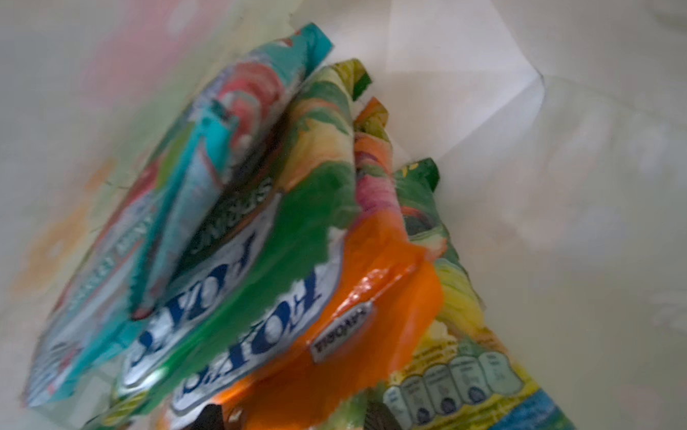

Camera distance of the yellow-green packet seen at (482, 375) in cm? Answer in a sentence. By my estimate, the yellow-green packet seen at (482, 375) is 10.3 cm from the camera.
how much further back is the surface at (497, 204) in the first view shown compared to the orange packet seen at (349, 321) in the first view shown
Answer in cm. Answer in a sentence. Compared with the orange packet seen at (349, 321) in the first view shown, the surface at (497, 204) in the first view shown is farther from the lens by 9.6 cm.
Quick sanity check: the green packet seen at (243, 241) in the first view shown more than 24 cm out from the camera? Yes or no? no
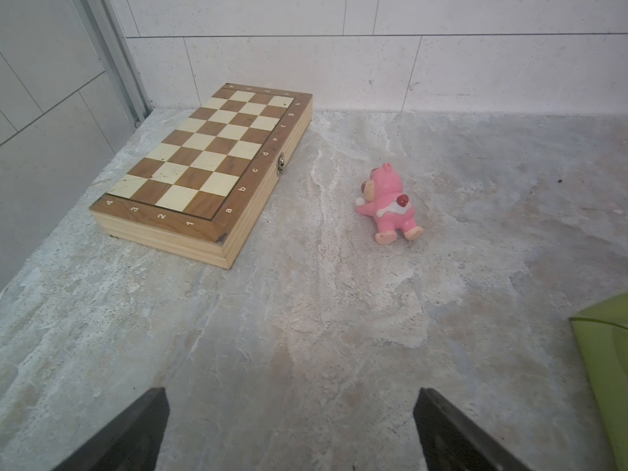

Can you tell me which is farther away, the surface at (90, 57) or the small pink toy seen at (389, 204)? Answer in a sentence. Ranking the surface at (90, 57) and the small pink toy seen at (389, 204) by depth, the farther comes out as the surface at (90, 57).
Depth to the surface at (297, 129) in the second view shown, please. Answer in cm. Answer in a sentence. The depth of the surface at (297, 129) in the second view shown is 30.1 cm.
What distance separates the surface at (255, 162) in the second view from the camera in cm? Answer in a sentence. The z-distance from the camera to the surface at (255, 162) in the second view is 24.2 cm.
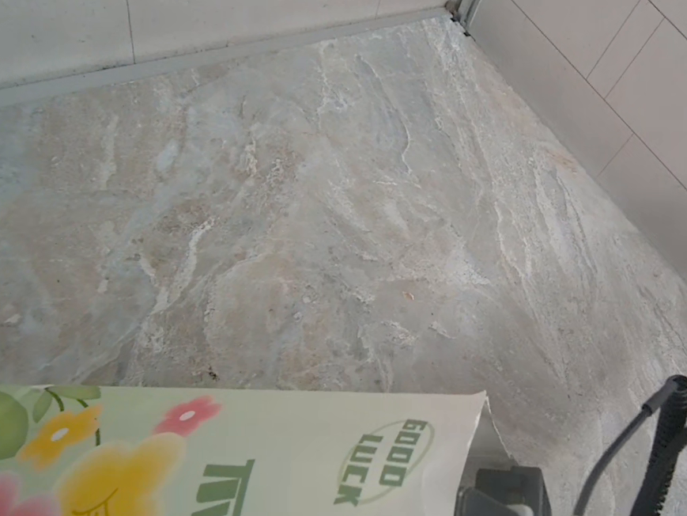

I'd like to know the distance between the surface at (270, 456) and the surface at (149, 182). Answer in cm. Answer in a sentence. In the real scene, the surface at (270, 456) and the surface at (149, 182) are separated by 35.4 cm, point to point.
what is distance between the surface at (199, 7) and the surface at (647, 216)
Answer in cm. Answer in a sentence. The segment joining the surface at (199, 7) and the surface at (647, 216) has a length of 59.8 cm.
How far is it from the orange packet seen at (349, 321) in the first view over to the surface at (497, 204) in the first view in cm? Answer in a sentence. As the crow flies, the orange packet seen at (349, 321) in the first view to the surface at (497, 204) in the first view is 12.5 cm.
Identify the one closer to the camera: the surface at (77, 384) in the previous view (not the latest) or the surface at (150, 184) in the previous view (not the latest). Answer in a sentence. Depth-wise, of the surface at (77, 384) in the previous view (not the latest) and the surface at (150, 184) in the previous view (not the latest), the nearer is the surface at (77, 384) in the previous view (not the latest).
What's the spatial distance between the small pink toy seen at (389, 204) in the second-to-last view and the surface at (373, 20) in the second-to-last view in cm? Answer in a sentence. The real-world distance between the small pink toy seen at (389, 204) in the second-to-last view and the surface at (373, 20) in the second-to-last view is approximately 25.9 cm.
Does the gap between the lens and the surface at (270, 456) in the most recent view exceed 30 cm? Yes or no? no
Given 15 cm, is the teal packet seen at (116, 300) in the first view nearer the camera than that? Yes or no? yes
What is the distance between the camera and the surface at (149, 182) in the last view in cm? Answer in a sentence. The surface at (149, 182) in the last view appears at a camera distance of 49.9 cm.
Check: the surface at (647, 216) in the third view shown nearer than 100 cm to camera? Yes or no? yes
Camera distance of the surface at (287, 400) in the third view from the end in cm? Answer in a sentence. The distance between the lens and the surface at (287, 400) in the third view from the end is 9.0 cm.
